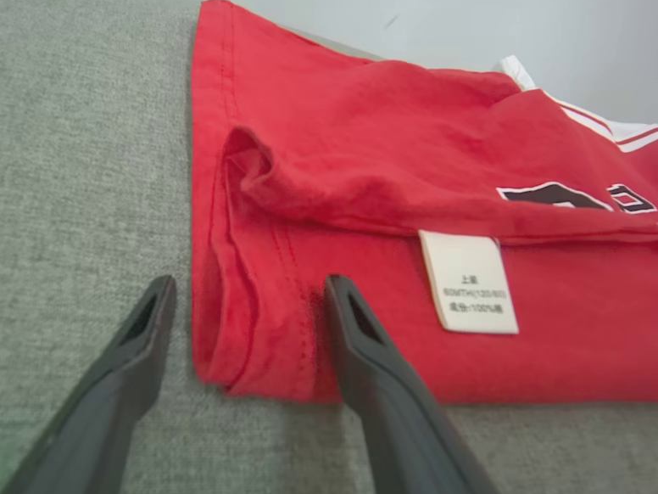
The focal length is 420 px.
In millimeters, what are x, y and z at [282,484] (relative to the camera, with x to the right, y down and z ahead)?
(-9, 48, 83)

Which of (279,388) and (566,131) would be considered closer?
(279,388)

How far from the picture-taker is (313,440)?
9.2 centimetres

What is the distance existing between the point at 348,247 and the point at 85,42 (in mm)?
132

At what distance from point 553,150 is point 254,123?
16.1 centimetres

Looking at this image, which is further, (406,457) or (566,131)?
(566,131)

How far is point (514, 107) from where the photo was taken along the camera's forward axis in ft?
0.808

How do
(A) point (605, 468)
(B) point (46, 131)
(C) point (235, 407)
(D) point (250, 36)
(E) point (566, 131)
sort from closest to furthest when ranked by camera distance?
1. (C) point (235, 407)
2. (B) point (46, 131)
3. (A) point (605, 468)
4. (D) point (250, 36)
5. (E) point (566, 131)

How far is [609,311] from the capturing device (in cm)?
16.3

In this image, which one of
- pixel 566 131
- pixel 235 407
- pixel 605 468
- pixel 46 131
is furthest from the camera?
pixel 566 131

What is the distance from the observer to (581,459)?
0.128 metres

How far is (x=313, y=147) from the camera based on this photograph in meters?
0.161

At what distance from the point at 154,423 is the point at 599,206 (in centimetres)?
21.1

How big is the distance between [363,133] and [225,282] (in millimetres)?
111

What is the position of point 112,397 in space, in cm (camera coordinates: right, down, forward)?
(-3.6, 2.5, 6.3)

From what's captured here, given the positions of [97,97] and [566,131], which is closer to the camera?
[97,97]

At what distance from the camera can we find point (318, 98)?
186mm

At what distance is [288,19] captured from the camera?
1.548ft

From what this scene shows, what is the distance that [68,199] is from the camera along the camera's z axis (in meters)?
0.097

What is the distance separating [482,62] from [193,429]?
24.46 inches

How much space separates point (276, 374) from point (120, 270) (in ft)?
0.145

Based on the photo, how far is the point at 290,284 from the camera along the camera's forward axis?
0.357 feet

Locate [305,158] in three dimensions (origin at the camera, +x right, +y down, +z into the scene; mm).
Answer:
(-9, -32, 152)
